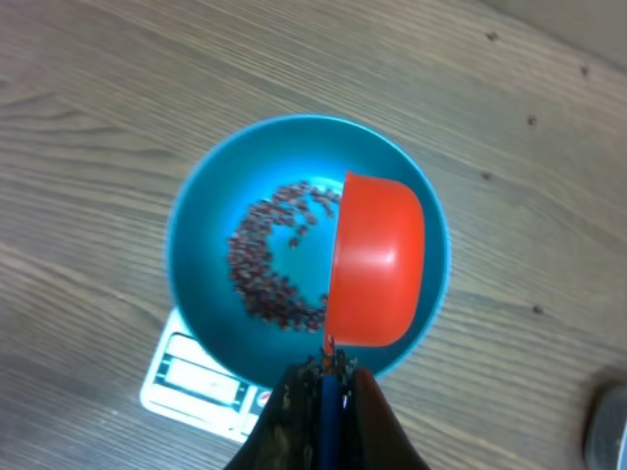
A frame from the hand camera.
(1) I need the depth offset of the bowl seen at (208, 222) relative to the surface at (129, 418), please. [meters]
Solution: around -0.04 m
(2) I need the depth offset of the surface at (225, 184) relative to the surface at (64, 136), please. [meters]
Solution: around -0.07 m
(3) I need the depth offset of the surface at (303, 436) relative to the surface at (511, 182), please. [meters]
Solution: around -0.31 m
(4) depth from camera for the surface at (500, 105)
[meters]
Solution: around 0.38 m
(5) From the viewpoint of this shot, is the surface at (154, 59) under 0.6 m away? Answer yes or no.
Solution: yes
